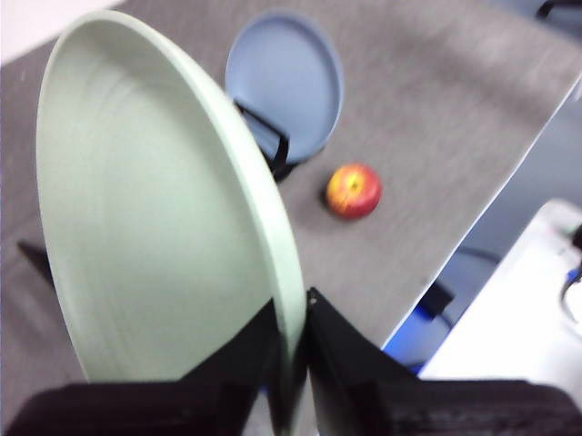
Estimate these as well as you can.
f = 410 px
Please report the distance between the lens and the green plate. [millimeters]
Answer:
182
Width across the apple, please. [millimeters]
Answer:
68
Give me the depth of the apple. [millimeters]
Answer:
521
